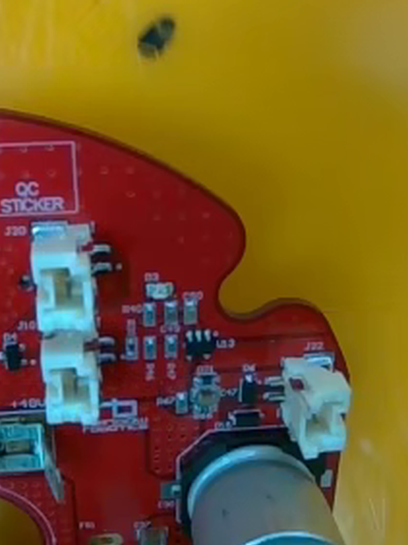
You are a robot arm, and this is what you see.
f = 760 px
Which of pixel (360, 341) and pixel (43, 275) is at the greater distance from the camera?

pixel (360, 341)

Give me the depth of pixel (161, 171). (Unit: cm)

8.0 cm

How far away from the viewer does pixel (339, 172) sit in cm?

9.5 cm

